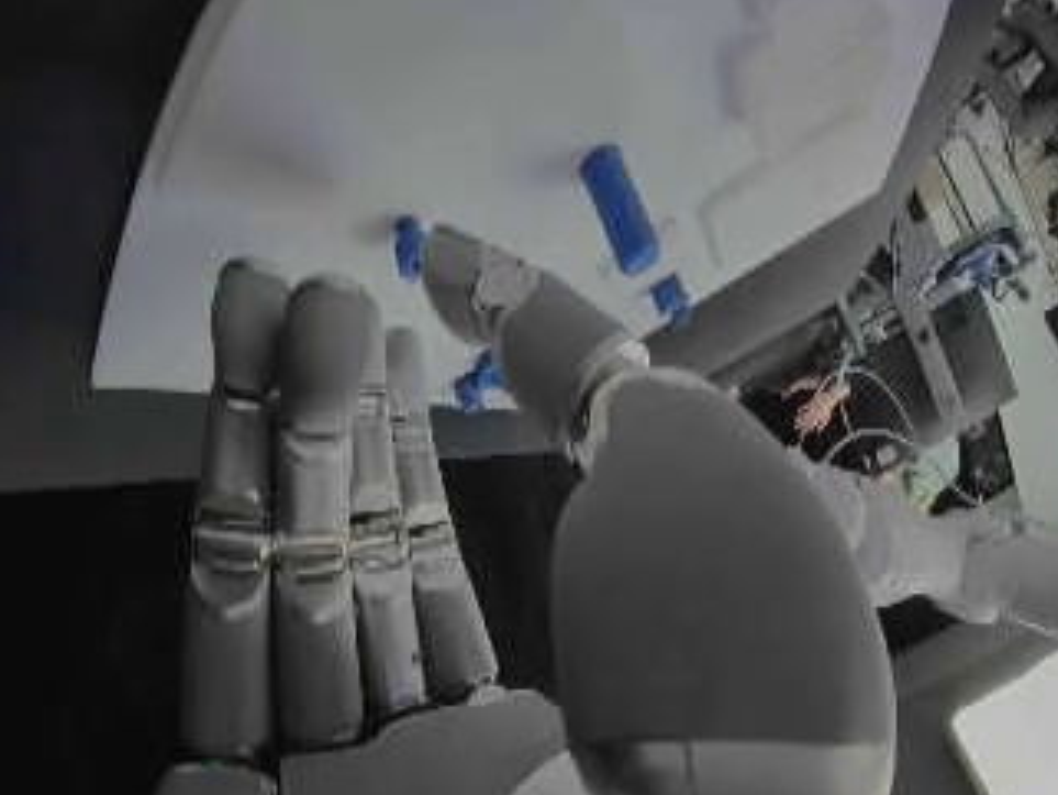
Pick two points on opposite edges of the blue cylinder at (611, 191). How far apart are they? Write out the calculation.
Physical size ≈ 4.0 cm
Edges: (593, 150), (645, 268)
Size in pixels = √((645 − 593)² + (268 − 150)²) = 129 px
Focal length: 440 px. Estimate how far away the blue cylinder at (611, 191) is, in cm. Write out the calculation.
Depth = focal length × physical size / size in pixels = 440 × 4.0 / 129 = 13.6 cm
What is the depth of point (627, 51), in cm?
11.5
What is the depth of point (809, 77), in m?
0.143
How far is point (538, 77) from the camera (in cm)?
11.4
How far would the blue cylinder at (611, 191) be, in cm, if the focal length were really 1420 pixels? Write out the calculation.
Depth = focal length × physical size / size in pixels = 1420 × 4.0 / 129 = 44.0 cm
